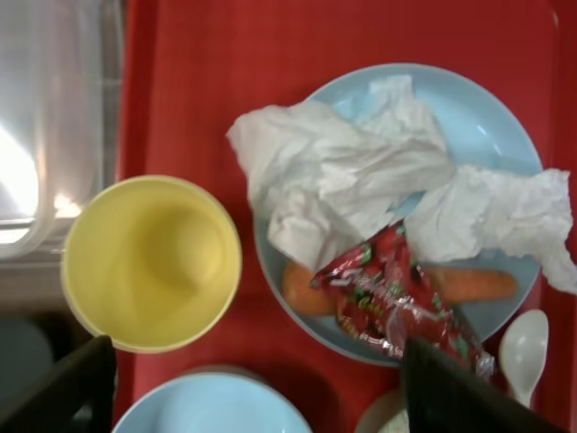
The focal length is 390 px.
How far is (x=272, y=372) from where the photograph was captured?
0.253 metres

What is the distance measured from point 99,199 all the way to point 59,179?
0.329 ft

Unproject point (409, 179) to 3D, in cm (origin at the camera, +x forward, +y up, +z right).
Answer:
(22.5, 2.1, 6.8)

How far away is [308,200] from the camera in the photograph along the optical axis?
21.3 cm

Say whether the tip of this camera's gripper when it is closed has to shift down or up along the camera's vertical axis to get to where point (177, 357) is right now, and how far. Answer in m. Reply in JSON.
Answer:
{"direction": "down", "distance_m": 0.057}

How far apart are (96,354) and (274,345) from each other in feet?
0.598

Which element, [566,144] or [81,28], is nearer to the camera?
[81,28]

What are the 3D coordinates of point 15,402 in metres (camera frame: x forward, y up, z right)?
(0.060, -0.030, -0.044)

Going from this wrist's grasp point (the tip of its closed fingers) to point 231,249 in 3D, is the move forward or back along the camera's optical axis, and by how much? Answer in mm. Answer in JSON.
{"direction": "forward", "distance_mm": 77}

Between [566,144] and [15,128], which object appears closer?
[15,128]

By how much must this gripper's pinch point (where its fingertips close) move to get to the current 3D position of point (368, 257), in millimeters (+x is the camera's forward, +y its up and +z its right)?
(102, 13, 47)

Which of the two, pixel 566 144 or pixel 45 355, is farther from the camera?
pixel 566 144

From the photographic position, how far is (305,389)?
0.838 feet

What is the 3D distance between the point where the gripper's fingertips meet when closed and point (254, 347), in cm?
16.6

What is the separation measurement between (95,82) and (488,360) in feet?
0.949

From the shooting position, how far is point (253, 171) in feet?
0.739

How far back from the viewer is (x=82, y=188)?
0.780 feet

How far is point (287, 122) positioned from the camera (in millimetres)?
222

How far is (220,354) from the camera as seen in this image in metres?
0.249

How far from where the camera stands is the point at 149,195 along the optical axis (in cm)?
17.5

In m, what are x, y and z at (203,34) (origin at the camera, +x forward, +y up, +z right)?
(0.249, 0.118, -0.055)

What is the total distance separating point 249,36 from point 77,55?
0.110 metres

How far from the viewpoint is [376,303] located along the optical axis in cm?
22.0

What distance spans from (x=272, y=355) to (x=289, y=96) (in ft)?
0.554

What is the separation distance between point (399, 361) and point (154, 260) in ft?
0.530
